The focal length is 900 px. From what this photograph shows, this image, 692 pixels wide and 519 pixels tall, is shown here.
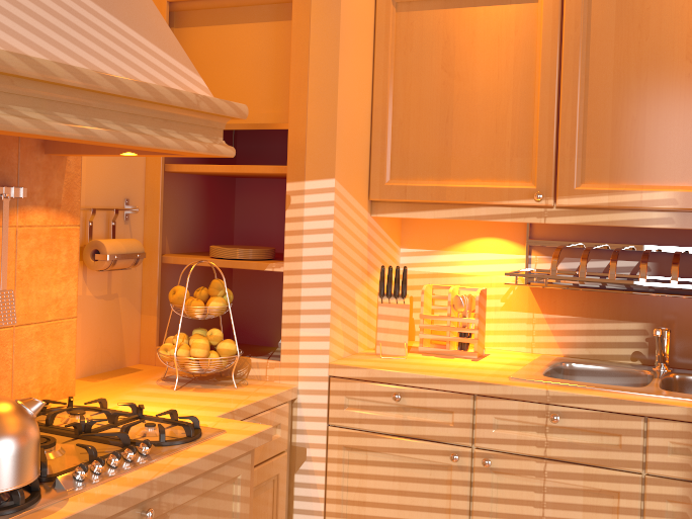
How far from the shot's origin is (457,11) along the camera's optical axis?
281 centimetres

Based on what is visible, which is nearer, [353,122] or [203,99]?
[203,99]

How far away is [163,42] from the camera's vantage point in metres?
2.04

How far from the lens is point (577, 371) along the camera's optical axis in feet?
9.46

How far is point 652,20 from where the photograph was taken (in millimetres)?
2588

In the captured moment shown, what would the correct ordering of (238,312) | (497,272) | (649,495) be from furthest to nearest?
(238,312), (497,272), (649,495)

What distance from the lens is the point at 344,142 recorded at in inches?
108

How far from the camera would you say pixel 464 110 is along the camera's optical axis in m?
2.82

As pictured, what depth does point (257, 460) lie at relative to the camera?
8.41 ft

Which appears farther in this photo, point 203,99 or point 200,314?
point 200,314

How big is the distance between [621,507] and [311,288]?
3.43ft

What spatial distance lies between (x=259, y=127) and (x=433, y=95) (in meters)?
0.57

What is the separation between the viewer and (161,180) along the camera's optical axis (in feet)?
9.69

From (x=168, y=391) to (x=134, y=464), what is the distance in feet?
2.47

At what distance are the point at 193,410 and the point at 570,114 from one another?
1.38 m

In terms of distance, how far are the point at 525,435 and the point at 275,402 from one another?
0.71 meters

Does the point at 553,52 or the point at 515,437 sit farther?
the point at 553,52

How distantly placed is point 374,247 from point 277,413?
2.25 feet

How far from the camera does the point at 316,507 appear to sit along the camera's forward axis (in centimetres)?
277

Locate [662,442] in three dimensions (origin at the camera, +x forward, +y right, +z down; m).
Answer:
(2.37, 0.81, 0.47)

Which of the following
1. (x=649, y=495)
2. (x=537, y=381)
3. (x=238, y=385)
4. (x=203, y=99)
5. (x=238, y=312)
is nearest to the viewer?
(x=203, y=99)

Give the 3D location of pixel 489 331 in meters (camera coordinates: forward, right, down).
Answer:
(3.15, 0.49, 0.25)

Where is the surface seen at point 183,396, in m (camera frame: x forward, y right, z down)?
(2.56, -0.46, 0.39)
